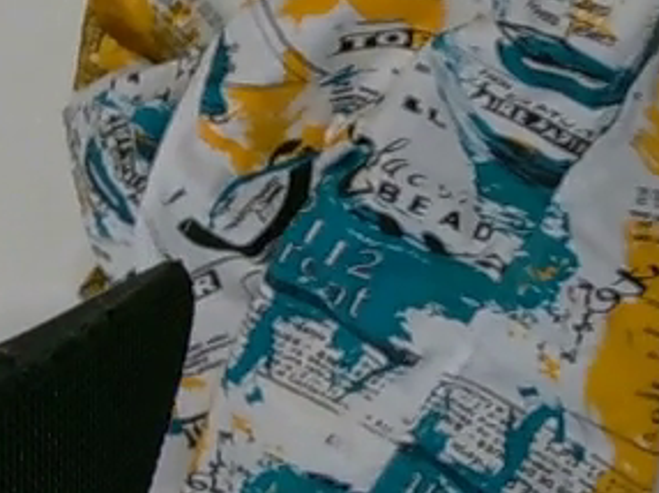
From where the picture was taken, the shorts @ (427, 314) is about 400 mm away.
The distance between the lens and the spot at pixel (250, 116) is 389 mm.
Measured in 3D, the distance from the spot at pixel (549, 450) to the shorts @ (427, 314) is 83 mm.
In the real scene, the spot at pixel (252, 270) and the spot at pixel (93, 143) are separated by 110 mm, point to point.
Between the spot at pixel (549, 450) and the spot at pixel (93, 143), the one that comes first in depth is the spot at pixel (549, 450).
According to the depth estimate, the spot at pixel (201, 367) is 463 mm from the camera.
